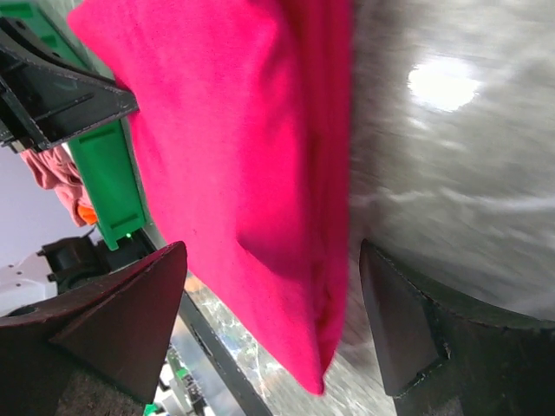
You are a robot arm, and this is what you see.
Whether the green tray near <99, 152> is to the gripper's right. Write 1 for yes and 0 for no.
0
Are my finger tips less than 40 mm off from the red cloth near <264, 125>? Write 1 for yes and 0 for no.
0
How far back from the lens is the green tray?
395 mm
